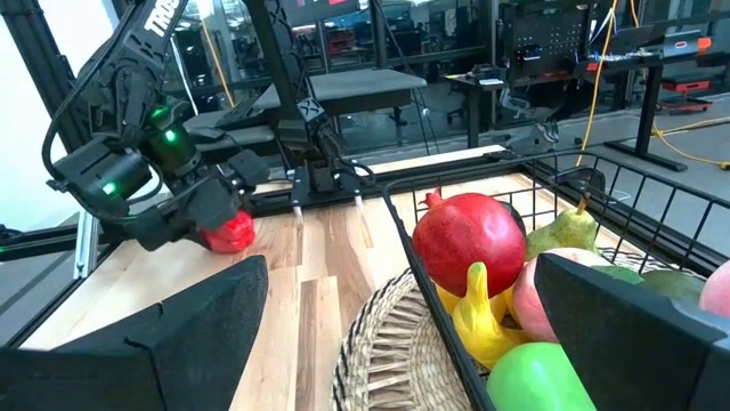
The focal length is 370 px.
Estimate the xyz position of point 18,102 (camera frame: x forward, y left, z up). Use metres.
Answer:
(2.411, 2.331, 0.676)

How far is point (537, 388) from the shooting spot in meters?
0.18

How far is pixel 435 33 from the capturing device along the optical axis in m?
3.34

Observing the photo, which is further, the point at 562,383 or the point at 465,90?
the point at 465,90

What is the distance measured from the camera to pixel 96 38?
9.375 feet

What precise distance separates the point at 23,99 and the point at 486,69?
3.07m

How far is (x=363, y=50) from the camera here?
3308mm

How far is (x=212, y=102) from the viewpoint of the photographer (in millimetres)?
3489

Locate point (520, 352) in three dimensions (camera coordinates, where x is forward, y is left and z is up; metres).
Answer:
(0.209, -0.084, -0.084)

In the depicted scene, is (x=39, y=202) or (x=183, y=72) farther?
(x=183, y=72)

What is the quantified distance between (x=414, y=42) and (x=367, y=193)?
3105mm

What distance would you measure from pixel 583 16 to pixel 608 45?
357 millimetres

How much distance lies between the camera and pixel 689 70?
11.075ft

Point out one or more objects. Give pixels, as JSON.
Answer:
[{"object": "pepper", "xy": [228, 232]}]

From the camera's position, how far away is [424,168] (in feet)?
2.36

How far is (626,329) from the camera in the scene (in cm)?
7.4

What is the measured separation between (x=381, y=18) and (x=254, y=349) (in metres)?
1.27

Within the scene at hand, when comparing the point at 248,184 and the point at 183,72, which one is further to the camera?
the point at 183,72
